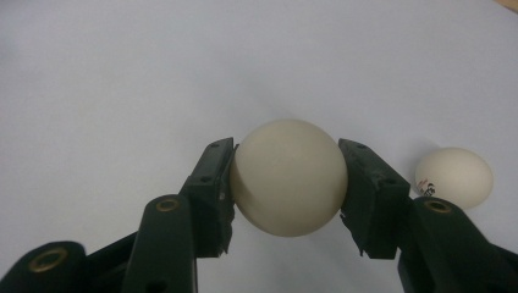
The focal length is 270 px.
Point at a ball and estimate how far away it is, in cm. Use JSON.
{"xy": [288, 167], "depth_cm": 8.1}
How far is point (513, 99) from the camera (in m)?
0.223
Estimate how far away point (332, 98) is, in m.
0.220
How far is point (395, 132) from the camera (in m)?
0.210
